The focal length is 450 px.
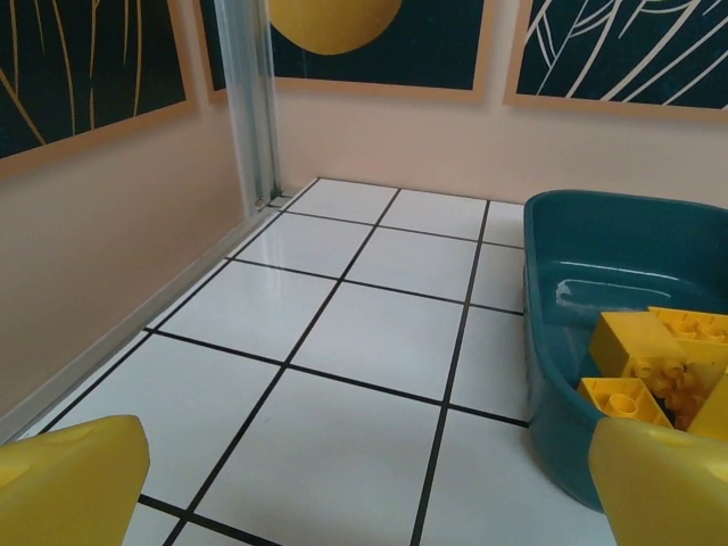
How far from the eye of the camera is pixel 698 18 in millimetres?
362

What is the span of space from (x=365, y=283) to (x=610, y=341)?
0.173 metres

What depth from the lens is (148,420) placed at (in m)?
0.242

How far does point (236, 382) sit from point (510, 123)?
0.358 metres

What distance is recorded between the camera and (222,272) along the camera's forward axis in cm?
36.6

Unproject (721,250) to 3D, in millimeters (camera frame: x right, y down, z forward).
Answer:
(261, -18, 323)

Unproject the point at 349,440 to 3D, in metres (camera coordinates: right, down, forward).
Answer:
(-0.006, 0.086, 0.233)

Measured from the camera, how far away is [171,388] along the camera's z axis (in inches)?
10.29

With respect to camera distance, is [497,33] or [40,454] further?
[497,33]

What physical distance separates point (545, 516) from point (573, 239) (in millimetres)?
227

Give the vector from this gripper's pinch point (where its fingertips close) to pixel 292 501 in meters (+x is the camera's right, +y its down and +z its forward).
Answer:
(-0.033, 0.069, 0.112)

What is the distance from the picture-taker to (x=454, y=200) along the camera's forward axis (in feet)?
1.602

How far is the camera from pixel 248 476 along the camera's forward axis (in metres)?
0.215

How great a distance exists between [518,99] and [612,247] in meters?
0.174

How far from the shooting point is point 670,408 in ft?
0.768

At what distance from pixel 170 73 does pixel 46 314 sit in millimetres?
227

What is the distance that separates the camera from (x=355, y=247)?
0.403 metres

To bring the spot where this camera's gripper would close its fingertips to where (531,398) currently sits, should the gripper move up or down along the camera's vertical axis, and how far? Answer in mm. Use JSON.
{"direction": "down", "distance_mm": 25}

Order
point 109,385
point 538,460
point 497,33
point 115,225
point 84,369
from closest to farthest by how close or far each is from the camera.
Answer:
1. point 538,460
2. point 109,385
3. point 84,369
4. point 115,225
5. point 497,33

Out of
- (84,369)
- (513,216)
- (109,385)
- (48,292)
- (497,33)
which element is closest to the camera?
(109,385)

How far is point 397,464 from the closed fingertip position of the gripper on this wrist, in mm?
142

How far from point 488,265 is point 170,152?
0.986 ft

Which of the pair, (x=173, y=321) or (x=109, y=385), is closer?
(x=109, y=385)

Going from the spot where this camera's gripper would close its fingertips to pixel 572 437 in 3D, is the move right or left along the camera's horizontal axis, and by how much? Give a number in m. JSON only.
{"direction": "right", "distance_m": 0.087}

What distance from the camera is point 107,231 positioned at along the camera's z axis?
0.351 meters

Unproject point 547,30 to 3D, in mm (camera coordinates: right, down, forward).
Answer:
(166, -219, 397)

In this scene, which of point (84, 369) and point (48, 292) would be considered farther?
point (84, 369)
